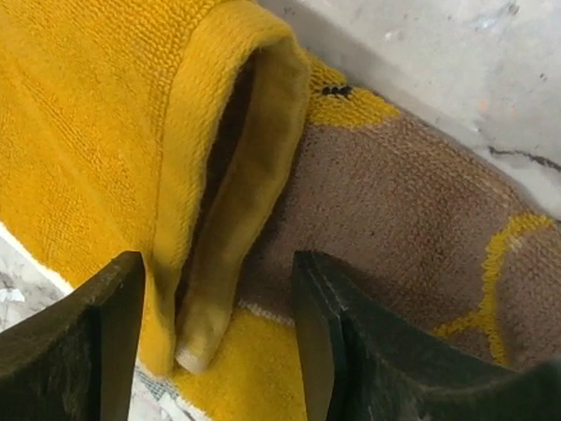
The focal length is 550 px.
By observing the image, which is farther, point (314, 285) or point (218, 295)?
point (218, 295)

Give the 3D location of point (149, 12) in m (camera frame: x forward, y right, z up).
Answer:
(0.123, -0.030, 0.045)

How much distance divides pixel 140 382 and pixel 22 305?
0.233 ft

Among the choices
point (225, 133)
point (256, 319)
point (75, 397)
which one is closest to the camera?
point (75, 397)

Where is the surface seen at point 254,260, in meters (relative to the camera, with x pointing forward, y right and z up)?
(0.152, -0.007, -0.014)

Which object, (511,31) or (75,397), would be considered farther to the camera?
(511,31)

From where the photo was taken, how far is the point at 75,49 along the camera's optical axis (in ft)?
0.467

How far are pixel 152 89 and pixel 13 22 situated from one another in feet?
0.203

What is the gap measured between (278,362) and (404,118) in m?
0.077

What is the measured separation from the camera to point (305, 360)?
0.418 ft

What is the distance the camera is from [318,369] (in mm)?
106

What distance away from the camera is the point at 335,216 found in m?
0.135

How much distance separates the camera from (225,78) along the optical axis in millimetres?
113

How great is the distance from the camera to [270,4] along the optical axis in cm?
14.4

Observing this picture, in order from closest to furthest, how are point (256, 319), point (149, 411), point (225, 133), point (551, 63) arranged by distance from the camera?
1. point (551, 63)
2. point (225, 133)
3. point (256, 319)
4. point (149, 411)

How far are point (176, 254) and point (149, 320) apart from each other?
0.103ft

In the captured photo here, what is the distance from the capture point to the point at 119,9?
5.06 inches

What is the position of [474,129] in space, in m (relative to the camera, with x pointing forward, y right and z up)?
(0.126, 0.043, 0.018)

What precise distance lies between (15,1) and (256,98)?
80mm

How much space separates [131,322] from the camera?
0.413ft

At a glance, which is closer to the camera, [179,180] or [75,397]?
[75,397]

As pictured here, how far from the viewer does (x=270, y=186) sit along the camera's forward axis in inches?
5.39
